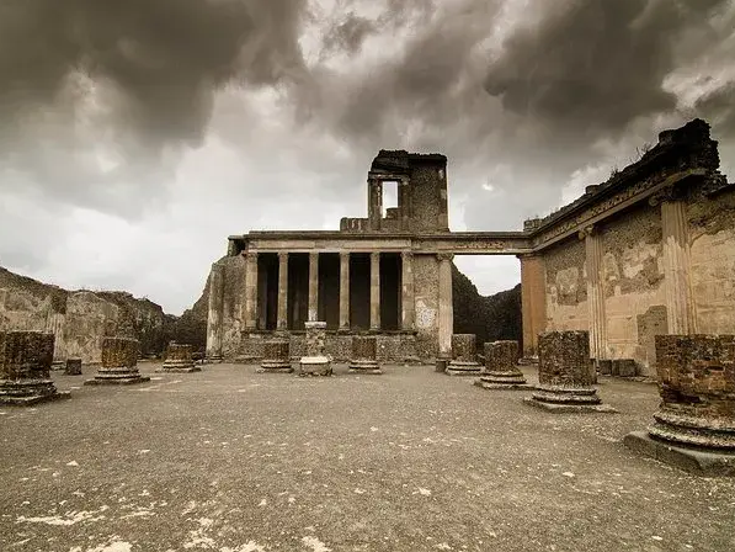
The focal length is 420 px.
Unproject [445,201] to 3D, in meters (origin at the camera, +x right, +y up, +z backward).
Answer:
(4.21, 4.08, -23.28)

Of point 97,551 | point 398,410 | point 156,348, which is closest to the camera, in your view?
point 97,551

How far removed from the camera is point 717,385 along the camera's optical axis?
12.2 ft

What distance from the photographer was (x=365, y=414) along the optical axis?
533cm

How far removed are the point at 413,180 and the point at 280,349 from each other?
14.1m

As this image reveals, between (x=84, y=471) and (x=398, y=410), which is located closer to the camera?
(x=84, y=471)

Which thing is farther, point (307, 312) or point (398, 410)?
point (307, 312)

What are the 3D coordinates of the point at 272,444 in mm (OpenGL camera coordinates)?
(-847, -1494, -3715)

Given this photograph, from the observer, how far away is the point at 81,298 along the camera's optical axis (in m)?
14.9

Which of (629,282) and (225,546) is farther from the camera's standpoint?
(629,282)

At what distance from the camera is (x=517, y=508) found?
2.39 meters

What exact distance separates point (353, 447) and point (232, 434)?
1.29 metres

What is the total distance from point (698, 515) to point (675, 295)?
9612 millimetres

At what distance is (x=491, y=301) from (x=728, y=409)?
24.6 meters

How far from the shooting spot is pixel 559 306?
16.9 meters

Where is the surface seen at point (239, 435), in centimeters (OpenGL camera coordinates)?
(-124, -154, -403)

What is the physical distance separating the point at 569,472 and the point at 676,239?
9654 millimetres

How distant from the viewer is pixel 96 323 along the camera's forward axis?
49.4 ft

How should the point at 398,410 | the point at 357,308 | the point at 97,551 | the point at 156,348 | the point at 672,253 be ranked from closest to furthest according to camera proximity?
the point at 97,551 < the point at 398,410 < the point at 672,253 < the point at 156,348 < the point at 357,308

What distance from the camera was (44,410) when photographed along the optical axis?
5315 mm

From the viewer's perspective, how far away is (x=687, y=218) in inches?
404

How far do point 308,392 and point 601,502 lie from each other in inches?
224

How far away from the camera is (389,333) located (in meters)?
18.7
